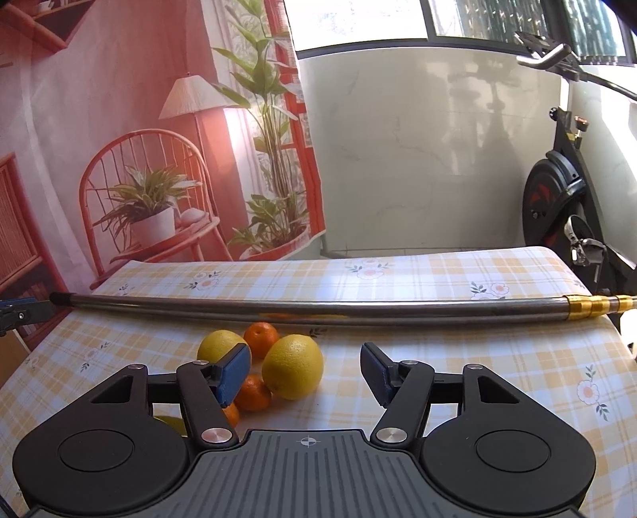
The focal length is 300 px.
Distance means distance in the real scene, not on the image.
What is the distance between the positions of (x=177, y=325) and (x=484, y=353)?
39.0cm

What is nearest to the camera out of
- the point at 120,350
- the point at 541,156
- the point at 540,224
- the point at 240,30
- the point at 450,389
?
the point at 450,389

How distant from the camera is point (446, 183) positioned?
1.21 meters

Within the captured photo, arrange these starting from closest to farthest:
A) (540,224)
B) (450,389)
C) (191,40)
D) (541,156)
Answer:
(450,389) → (191,40) → (540,224) → (541,156)

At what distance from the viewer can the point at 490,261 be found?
1.298 ft

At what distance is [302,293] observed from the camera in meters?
0.41

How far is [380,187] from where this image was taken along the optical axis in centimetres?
129.6

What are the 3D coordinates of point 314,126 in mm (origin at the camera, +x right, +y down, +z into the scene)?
(40, -688, 1208)

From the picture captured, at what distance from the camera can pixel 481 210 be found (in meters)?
1.22

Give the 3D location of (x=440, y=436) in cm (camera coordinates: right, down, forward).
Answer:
(3.0, 3.4, 5.4)

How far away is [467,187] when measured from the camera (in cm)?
119.3

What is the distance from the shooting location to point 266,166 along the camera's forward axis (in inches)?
39.49

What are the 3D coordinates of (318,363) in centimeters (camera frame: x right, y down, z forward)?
(1.1, 7.3, 25.1)

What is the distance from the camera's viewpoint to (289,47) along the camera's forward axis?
2.947 feet

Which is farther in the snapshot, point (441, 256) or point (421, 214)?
point (421, 214)

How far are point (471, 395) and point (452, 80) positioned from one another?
1387 mm

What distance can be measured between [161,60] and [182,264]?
0.62m

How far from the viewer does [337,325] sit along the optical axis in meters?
0.33

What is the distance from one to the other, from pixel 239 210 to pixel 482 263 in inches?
31.41

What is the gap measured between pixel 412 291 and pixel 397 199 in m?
1.06

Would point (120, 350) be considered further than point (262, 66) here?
No

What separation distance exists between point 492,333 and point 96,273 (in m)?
0.89
